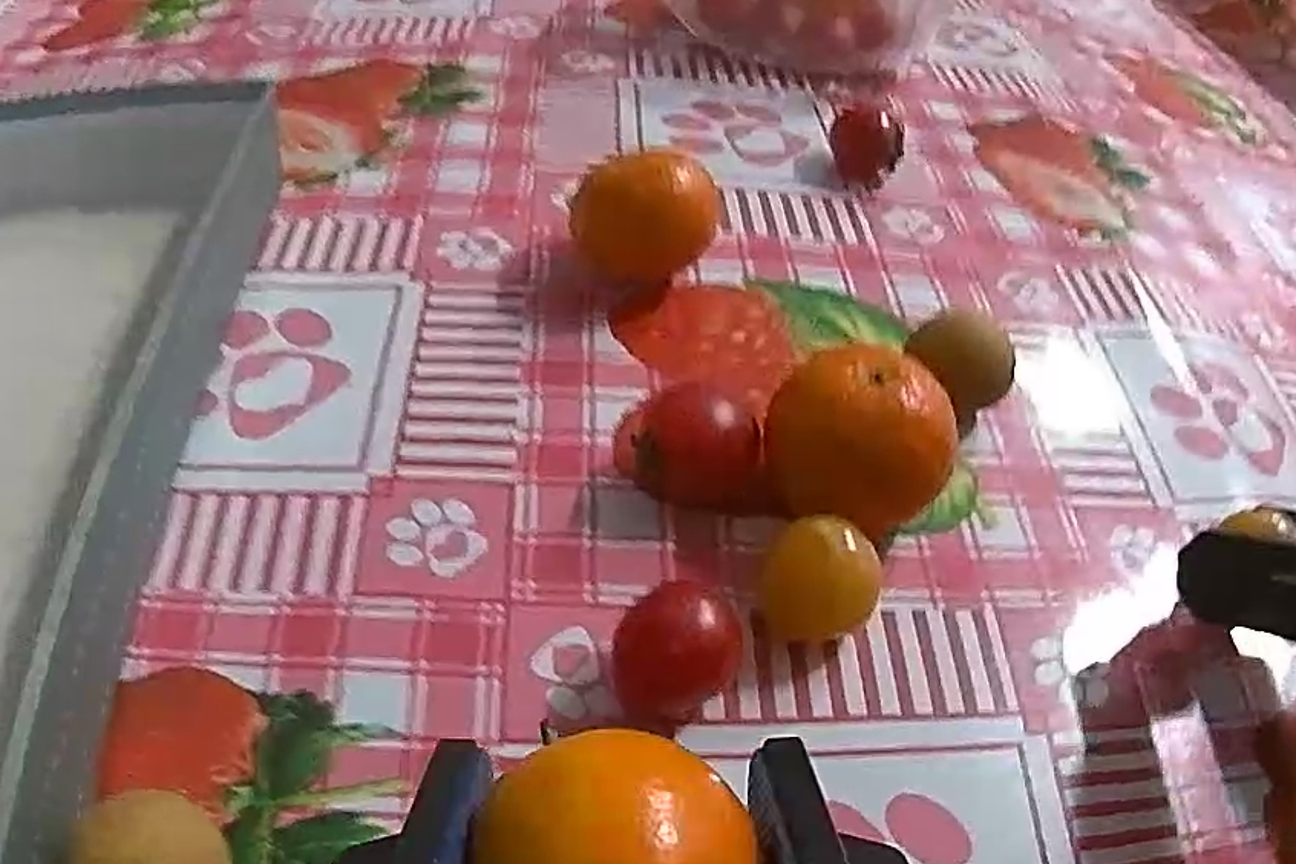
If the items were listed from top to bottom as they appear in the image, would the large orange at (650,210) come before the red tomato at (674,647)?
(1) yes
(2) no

1

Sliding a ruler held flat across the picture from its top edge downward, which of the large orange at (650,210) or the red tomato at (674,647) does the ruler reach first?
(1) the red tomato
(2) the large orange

2

